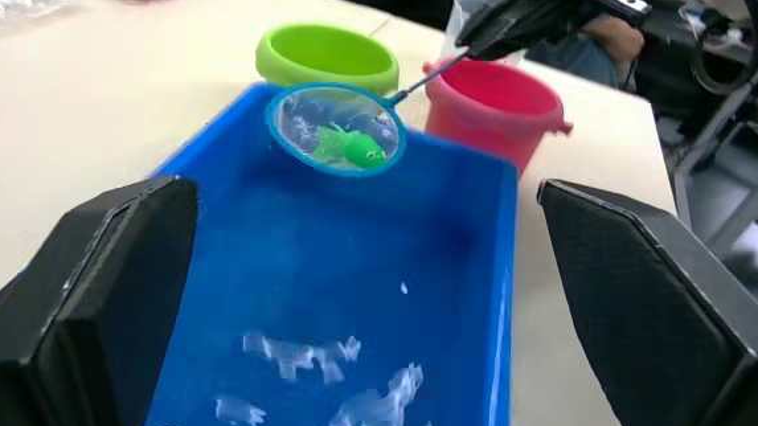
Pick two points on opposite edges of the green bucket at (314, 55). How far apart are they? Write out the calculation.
Physical size ≈ 12.4 cm
Edge pixels: (257, 51), (398, 63)
Apparent size = √((398 − 257)² + (63 − 51)²) = 142 px
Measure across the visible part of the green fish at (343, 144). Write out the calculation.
Physical size ≈ 3.5 cm
Edge pixels: (320, 141), (381, 150)
Apparent size = √((381 − 320)² + (150 − 141)²) = 62 px
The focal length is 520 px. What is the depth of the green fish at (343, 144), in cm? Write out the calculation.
Distance from the camera = focal length × physical size / apparent size = 520 × 3.5 / 62 = 29.4 cm
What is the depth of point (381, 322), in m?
0.30
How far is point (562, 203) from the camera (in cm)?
9.4
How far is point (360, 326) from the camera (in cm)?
29.6
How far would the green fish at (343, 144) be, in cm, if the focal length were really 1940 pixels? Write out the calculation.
Distance from the camera = focal length × physical size / apparent size = 1940 × 3.5 / 62 = 109.5 cm
